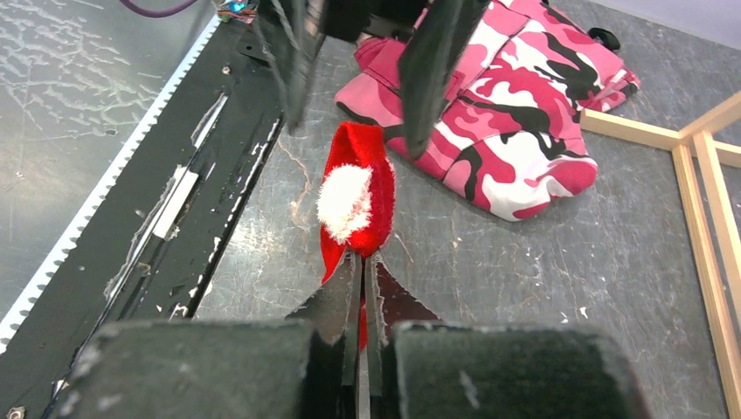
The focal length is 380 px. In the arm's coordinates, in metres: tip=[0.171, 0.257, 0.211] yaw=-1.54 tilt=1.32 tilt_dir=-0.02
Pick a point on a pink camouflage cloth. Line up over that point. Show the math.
Pink camouflage cloth: pixel (536, 72)
Spot straight below the gripper: (364, 253)
Offset right in the picture ≈ 0.230 m
Offset up in the picture ≈ 0.286 m
Picture right, in the arm's axes = (cos(yaw), sin(yaw)) = (cos(-1.54), sin(-1.54)) = (0.031, -1.000)
Picture up, in the arm's axes = (-sin(yaw), cos(yaw)) = (1.000, 0.031)
Move = offset right · picture right + offset up · picture up = 0.230 · (0.031, -1.000) + 0.286 · (1.000, 0.031) = (0.293, -0.221) m
New position = tip + move = (0.171, 0.257) + (0.293, -0.221) = (0.464, 0.036) m
Length of the move = √(0.293² + (-0.221)²) = 0.367 m
Lined up before moving (within 0.02 m)? 0.367 ≥ 0.02, so no
